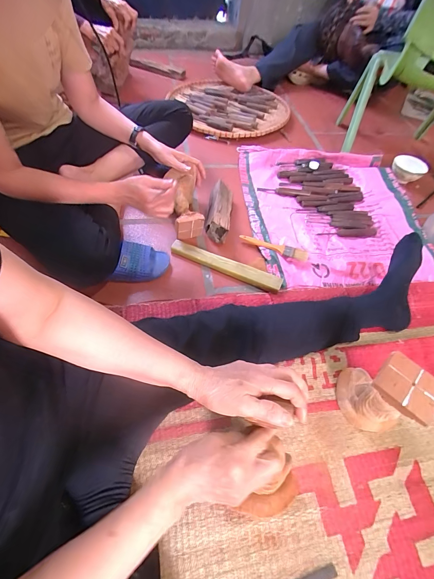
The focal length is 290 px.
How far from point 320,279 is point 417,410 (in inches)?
14.79

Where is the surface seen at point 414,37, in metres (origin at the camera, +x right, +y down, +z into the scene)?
(0.505, -0.644, 0.739)

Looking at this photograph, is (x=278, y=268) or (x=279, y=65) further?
(x=279, y=65)

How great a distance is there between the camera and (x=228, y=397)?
327 mm

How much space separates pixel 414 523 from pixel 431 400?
21.7cm

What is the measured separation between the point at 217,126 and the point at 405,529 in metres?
1.189

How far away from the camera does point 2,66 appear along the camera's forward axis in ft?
1.647

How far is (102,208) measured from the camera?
651 millimetres

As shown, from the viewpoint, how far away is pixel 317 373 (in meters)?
0.567

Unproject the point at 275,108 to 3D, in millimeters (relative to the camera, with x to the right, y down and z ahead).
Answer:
(240, -736, 1176)

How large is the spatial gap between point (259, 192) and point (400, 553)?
0.829 metres

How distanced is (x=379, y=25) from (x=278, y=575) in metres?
1.749

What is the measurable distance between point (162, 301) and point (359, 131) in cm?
108.6

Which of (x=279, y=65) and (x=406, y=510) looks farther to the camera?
(x=279, y=65)

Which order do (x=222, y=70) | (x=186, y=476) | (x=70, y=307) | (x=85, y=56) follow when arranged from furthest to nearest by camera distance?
(x=222, y=70) → (x=85, y=56) → (x=70, y=307) → (x=186, y=476)

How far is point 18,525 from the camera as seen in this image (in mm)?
279

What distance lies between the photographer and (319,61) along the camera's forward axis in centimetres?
125.8

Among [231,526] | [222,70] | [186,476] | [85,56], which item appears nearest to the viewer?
[186,476]

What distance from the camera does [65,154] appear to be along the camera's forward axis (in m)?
0.803

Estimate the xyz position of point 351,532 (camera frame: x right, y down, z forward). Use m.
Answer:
(0.203, 0.366, 0.434)

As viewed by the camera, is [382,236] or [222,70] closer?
[382,236]

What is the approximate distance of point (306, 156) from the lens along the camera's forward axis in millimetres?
981

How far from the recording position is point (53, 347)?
1.083 ft
